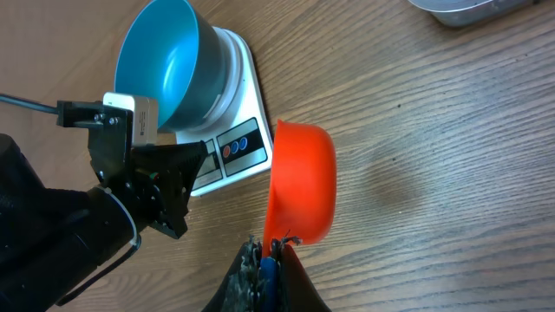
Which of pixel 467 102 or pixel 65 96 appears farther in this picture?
pixel 65 96

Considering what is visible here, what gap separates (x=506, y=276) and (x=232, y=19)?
42.6cm

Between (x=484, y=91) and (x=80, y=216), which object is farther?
(x=484, y=91)

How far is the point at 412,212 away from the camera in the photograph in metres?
0.250

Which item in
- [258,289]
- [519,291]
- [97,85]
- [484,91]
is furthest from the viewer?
[97,85]

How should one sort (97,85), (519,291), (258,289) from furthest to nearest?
1. (97,85)
2. (519,291)
3. (258,289)

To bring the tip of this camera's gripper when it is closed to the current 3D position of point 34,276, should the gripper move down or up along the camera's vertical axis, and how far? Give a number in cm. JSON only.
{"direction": "down", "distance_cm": 4.4}

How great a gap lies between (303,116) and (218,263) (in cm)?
22.2

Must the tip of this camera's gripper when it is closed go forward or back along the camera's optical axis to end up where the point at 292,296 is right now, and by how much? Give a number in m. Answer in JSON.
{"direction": "back", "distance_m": 0.035}

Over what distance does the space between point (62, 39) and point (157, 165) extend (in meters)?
0.615

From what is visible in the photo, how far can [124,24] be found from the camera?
1.985 ft

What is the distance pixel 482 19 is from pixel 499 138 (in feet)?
0.330

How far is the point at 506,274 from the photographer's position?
20.9 cm

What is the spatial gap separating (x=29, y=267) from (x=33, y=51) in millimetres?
708

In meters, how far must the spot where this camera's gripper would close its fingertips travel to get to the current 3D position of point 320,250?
0.215

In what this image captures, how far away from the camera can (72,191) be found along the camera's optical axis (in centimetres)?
21.0

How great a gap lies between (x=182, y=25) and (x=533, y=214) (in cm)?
41.1

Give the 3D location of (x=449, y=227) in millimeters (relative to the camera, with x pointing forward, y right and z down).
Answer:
(233, 145, 61)

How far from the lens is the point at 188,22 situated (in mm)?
359

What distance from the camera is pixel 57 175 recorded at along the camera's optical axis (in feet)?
2.331

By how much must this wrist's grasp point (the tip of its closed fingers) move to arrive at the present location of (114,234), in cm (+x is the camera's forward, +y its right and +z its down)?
(12.8, -12.7, 2.9)

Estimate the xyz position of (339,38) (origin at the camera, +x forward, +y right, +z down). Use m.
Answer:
(0.311, 0.071, -0.129)

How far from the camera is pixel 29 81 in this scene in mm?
755

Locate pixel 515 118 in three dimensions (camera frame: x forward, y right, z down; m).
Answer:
(0.217, 0.187, -0.028)

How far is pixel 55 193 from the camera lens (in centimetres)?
19.0

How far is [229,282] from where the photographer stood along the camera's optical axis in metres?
0.066

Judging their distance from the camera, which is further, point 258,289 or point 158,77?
point 158,77
